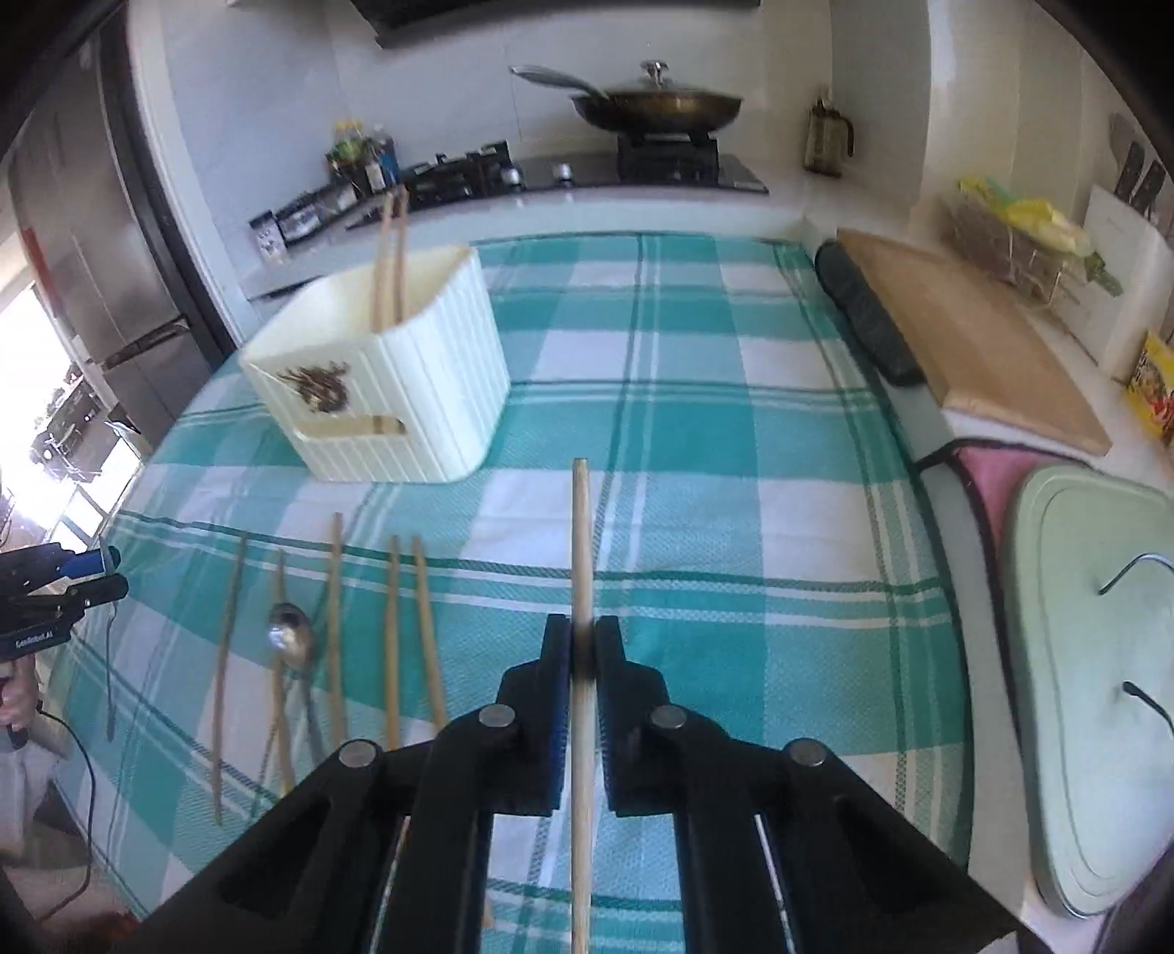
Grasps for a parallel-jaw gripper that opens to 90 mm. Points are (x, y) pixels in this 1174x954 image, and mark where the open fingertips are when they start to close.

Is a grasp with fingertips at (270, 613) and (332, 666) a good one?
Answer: Yes

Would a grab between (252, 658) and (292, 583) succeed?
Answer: No

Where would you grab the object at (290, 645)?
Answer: [[278, 677], [318, 602]]

